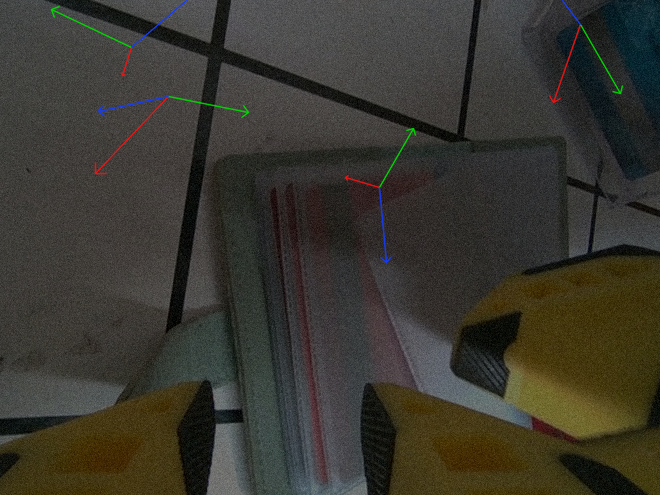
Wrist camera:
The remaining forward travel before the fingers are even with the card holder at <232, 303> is four centimetres.
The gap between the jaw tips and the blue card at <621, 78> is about twenty centimetres.
